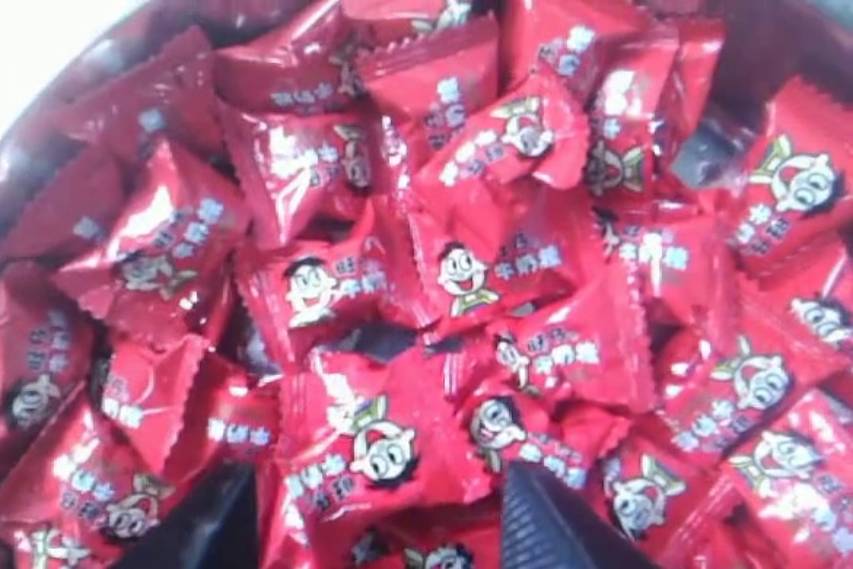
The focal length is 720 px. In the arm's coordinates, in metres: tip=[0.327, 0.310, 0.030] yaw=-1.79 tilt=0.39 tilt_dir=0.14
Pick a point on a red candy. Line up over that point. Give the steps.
Red candy: pixel (38, 346)
Where the gripper would land: (393, 485)
Offset right in the picture ≈ -0.073 m
Offset up in the picture ≈ 0.026 m
Picture right, in the arm's axes = (cos(yaw), sin(yaw)) = (cos(-1.79), sin(-1.79)) = (-0.217, -0.976)
Picture up, in the arm's axes = (-sin(yaw), cos(yaw)) = (0.976, -0.217)
Move = offset right × picture right + offset up × picture up = -0.073 × (-0.217, -0.976) + 0.026 × (0.976, -0.217) = (0.041, 0.066) m
New position = tip + move = (0.327, 0.310) + (0.041, 0.066) = (0.368, 0.376) m
Length of the move = √(0.041² + 0.066²) = 0.078 m
Already lined up (within 0.02 m)? 0.078 ≥ 0.02, so no
